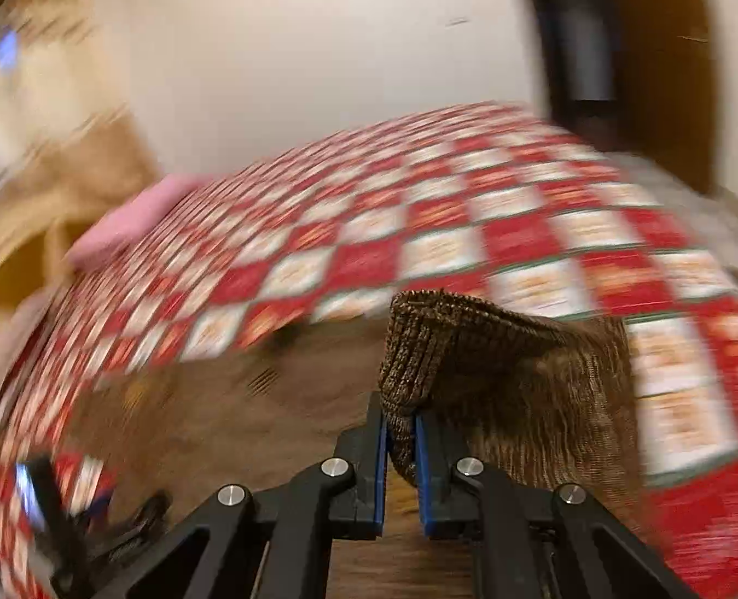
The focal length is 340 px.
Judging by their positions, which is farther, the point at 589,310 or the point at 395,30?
the point at 395,30

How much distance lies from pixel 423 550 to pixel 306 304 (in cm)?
29.8

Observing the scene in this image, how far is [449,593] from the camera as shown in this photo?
133 mm

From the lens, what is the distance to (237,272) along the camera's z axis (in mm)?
531

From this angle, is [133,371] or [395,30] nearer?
[133,371]

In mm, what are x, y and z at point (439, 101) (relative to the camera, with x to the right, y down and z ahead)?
(402, -1215, 1774)

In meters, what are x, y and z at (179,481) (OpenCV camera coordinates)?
(-0.183, 0.167, 0.246)

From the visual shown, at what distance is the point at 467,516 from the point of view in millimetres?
61

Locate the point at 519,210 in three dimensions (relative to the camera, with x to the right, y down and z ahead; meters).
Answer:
(0.203, -0.124, 0.416)

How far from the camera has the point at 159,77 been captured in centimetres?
147.1

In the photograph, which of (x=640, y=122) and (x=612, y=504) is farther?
(x=640, y=122)

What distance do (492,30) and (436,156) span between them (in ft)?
5.43

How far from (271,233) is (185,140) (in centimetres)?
178.4

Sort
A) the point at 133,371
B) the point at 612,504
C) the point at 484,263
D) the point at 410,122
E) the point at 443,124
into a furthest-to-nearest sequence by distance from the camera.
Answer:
the point at 410,122
the point at 443,124
the point at 133,371
the point at 484,263
the point at 612,504

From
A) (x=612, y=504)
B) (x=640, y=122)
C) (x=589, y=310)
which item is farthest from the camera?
(x=640, y=122)

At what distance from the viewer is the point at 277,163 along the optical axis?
115.6cm

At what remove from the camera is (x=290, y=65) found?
63.19 inches

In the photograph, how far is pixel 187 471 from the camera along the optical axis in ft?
0.83

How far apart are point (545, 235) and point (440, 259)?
134mm

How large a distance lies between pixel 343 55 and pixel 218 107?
81.4 cm

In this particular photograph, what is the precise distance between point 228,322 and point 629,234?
1.743 feet

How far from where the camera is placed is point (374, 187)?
63.1 centimetres

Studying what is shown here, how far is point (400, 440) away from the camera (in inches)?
4.08
